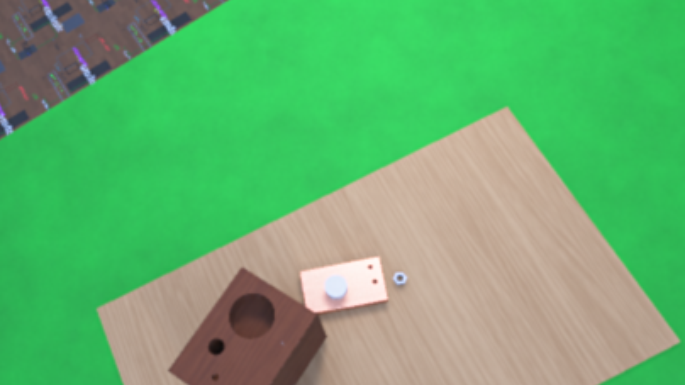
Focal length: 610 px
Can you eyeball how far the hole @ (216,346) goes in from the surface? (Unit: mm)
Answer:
24 millimetres
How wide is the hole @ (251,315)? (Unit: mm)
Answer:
35 millimetres
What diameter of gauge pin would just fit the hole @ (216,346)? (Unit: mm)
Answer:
13 millimetres
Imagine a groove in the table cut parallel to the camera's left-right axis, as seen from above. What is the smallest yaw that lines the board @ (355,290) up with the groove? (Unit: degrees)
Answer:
10°
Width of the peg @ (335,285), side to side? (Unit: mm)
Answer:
20 millimetres
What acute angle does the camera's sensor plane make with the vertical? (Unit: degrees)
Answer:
64°
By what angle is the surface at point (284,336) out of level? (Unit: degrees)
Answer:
0°
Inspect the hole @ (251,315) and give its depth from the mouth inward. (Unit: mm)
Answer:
16 millimetres
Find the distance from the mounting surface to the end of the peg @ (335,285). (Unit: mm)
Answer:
9 millimetres
